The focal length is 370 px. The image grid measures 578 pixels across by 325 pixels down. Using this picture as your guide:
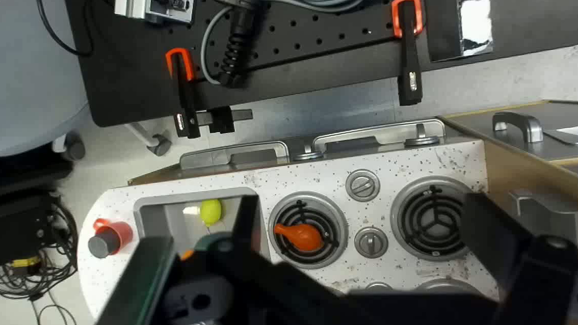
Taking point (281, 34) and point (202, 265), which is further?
point (281, 34)

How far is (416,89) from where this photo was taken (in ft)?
1.237

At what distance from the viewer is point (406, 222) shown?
0.587m

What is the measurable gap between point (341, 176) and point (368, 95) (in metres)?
0.562

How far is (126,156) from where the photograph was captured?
1.320m

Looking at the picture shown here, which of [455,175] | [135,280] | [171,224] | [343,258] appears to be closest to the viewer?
[135,280]

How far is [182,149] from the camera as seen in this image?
4.149 ft

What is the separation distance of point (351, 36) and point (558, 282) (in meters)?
0.359

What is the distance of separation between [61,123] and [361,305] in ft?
3.018

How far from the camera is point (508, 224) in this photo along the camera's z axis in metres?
0.128

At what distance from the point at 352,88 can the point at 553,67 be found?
1.741 ft

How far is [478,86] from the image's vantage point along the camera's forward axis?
1.028 metres

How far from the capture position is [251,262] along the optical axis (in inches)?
4.06

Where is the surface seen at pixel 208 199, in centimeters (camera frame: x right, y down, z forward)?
(-14.6, 6.7, 68.0)

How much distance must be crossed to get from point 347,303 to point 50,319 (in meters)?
1.926

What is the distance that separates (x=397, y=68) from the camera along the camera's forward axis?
40.9 cm

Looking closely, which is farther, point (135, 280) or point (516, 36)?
point (516, 36)

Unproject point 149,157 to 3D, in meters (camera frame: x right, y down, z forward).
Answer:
(-0.478, -0.018, 1.298)

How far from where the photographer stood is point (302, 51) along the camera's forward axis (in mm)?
424

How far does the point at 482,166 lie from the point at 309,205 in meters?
0.271

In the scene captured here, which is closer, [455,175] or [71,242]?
[455,175]

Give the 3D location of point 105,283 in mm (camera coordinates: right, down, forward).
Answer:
(-368, 244, 761)

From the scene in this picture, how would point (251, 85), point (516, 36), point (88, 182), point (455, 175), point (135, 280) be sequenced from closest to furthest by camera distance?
point (135, 280), point (516, 36), point (251, 85), point (455, 175), point (88, 182)
